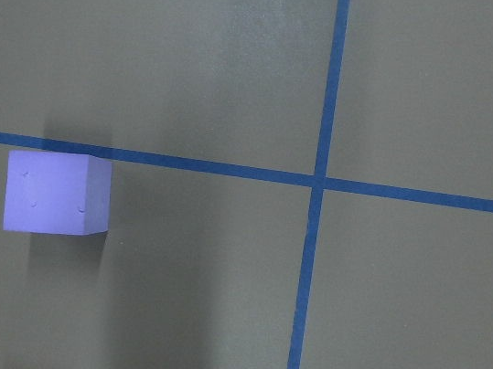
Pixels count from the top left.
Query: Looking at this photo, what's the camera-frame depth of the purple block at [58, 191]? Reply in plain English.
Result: 0.314 m from the camera.
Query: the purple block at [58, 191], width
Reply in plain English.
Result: That'd be about 0.079 m.
